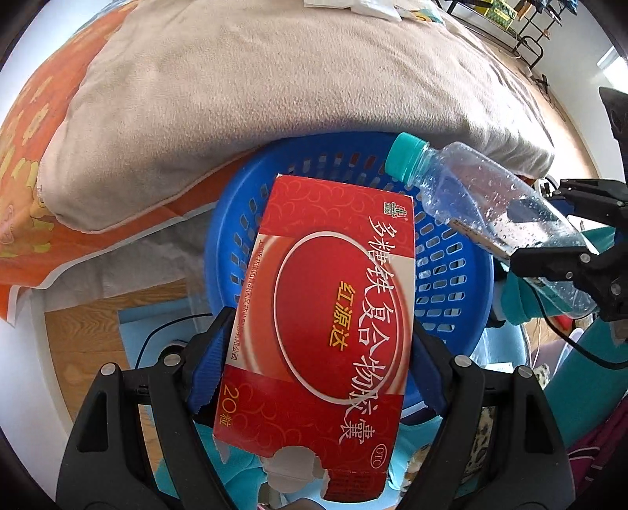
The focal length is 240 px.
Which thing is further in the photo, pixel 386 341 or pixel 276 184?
pixel 276 184

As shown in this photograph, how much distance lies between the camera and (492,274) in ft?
0.603

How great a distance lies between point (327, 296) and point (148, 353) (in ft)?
1.421

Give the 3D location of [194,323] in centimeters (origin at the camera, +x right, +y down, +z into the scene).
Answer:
(-21.6, 13.4, 38.3)

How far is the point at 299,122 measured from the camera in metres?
0.138

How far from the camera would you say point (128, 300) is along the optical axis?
0.368m

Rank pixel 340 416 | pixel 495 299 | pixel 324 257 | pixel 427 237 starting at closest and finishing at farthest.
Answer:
1. pixel 340 416
2. pixel 324 257
3. pixel 427 237
4. pixel 495 299

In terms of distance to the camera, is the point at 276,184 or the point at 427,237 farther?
the point at 427,237

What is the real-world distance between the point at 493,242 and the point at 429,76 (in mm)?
167

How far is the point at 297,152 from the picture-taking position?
20.0 centimetres

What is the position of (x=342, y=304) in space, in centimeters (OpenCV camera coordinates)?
(1.1, 2.2, 9.5)

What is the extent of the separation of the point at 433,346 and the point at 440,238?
0.208m

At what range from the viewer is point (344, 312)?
0.094 metres

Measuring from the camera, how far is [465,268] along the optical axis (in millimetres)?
216

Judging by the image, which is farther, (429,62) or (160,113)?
(429,62)

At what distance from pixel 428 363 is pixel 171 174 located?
18.0cm

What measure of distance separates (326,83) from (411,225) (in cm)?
11.5

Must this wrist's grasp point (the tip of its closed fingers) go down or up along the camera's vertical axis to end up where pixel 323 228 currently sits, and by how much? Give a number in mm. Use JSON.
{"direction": "up", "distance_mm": 44}

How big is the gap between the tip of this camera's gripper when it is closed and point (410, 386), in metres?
0.112

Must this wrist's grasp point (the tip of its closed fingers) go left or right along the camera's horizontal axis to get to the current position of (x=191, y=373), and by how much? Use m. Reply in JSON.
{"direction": "left", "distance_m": 0.040}

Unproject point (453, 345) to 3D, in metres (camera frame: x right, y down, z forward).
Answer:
(0.125, 0.087, 0.181)

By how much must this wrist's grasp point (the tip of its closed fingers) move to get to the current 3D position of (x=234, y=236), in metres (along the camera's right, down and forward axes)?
(-0.067, -0.045, 0.064)

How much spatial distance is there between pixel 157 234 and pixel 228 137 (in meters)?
0.367

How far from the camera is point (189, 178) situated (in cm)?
15.6

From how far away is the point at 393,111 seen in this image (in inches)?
5.84

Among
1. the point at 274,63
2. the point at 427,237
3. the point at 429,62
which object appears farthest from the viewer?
the point at 427,237

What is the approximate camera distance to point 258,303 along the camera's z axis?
9.5 centimetres
